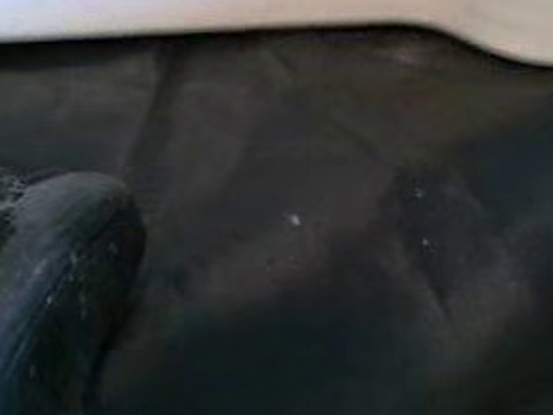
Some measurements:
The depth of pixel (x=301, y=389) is 10.1 centimetres.
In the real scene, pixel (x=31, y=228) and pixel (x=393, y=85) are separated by 8.5 centimetres, point to point.
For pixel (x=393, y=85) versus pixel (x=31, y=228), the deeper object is pixel (x=393, y=85).
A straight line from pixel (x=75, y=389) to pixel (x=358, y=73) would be 8.6 centimetres long.
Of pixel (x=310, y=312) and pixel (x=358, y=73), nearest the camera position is pixel (x=310, y=312).
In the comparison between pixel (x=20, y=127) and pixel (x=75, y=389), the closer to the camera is pixel (x=75, y=389).
